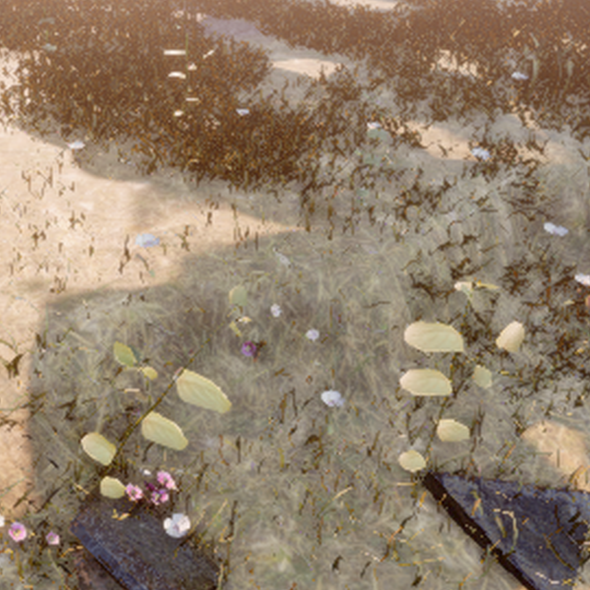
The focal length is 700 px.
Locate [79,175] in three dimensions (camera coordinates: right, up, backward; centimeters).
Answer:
(-288, 159, -888)

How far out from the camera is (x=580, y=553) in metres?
6.70

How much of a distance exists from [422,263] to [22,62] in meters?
8.33

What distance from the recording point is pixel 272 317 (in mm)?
7509

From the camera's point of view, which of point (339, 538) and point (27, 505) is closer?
point (27, 505)

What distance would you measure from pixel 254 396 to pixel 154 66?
6899 mm

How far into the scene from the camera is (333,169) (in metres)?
9.62

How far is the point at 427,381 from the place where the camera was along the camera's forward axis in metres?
5.98

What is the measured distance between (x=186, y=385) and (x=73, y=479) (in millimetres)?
1813

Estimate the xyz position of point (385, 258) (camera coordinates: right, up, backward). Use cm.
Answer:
(95, 45, -804)

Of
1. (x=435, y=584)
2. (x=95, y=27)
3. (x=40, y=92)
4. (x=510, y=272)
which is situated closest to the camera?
(x=435, y=584)

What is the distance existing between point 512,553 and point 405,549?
0.85 metres

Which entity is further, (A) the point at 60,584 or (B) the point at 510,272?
(B) the point at 510,272

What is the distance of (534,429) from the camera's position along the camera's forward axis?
782 cm

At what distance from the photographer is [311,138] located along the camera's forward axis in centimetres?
1040

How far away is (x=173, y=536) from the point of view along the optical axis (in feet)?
18.6

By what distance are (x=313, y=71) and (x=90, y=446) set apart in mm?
9789

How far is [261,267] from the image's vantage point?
764 cm

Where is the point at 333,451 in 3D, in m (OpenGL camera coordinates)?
(0.31, -1.46, -7.15)

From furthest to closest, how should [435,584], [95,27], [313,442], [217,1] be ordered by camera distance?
[217,1] → [95,27] → [313,442] → [435,584]

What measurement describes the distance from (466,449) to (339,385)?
1317 mm

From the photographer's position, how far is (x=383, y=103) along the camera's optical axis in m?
12.2

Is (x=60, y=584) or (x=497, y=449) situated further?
(x=497, y=449)
